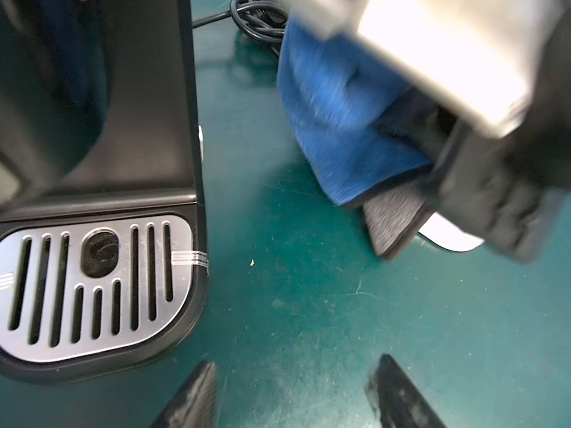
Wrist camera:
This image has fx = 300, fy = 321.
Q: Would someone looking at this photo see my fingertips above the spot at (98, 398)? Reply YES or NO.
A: YES.
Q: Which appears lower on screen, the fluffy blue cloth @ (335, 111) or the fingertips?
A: The fingertips.
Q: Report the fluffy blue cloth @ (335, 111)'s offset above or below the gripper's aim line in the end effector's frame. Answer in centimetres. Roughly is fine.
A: 5 up
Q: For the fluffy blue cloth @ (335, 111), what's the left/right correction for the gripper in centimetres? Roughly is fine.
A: 2 right
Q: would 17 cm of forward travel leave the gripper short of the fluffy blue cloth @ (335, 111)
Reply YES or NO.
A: NO.
